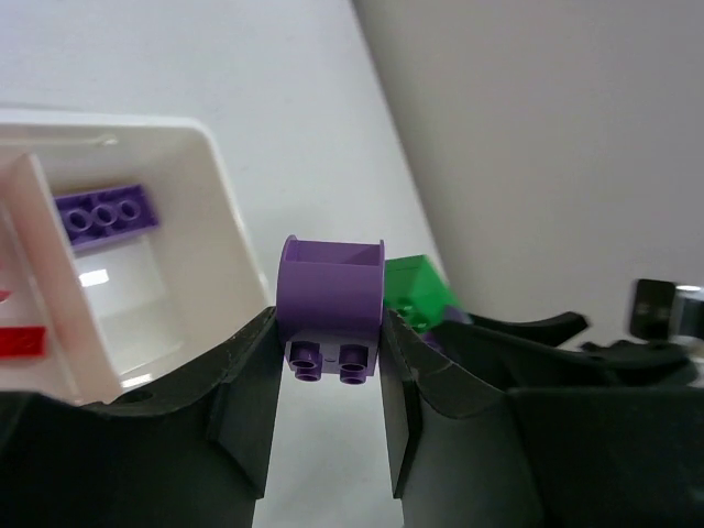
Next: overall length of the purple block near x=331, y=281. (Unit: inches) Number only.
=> 1.9
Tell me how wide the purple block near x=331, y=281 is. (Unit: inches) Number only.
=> 1.3
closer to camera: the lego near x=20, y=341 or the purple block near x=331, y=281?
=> purple block
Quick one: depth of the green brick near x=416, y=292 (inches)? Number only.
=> 8.8
